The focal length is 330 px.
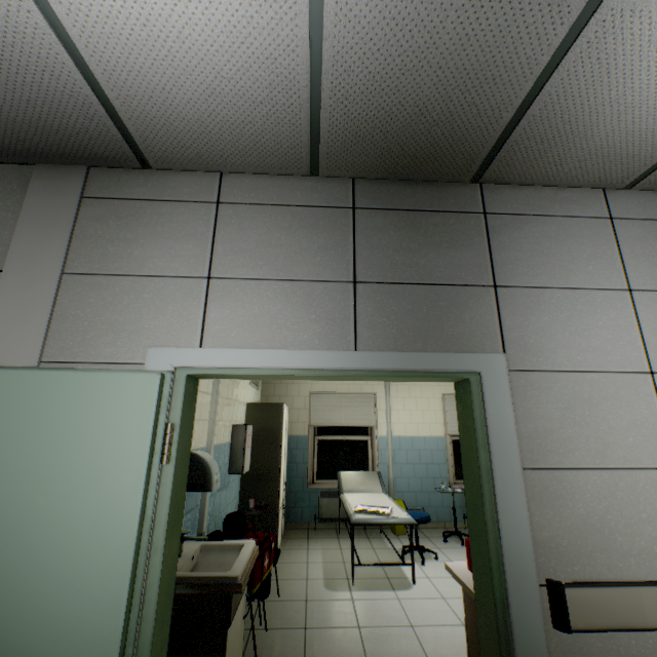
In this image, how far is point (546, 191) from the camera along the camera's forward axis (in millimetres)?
2105

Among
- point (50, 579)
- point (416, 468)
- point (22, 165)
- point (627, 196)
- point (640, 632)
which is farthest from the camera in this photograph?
point (416, 468)

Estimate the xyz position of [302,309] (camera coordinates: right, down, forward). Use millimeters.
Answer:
(-144, -104, 1803)

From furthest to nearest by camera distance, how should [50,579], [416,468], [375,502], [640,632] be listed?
[416,468] → [375,502] → [640,632] → [50,579]

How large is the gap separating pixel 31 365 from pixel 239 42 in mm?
1763

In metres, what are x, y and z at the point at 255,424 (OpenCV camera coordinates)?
(-1.09, 1.43, 4.88)

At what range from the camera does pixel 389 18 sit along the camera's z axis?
1.24m

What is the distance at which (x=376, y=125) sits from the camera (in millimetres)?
1680

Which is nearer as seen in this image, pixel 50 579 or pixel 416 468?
pixel 50 579

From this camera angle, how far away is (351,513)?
4.20 meters

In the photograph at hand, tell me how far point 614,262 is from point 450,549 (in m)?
4.82

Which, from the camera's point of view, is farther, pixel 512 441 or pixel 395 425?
pixel 395 425

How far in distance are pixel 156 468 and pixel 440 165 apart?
2.20 meters

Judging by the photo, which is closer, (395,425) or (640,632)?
(640,632)

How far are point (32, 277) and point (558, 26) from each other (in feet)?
8.73

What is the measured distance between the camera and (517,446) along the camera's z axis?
1628mm

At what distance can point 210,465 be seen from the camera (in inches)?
108

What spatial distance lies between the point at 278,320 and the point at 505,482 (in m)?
1.38

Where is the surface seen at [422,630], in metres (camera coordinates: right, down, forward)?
(0.87, 2.78, 3.03)

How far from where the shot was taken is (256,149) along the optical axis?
183 centimetres

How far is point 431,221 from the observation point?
6.56ft

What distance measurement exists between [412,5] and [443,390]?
6414mm

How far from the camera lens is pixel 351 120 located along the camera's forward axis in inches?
65.1
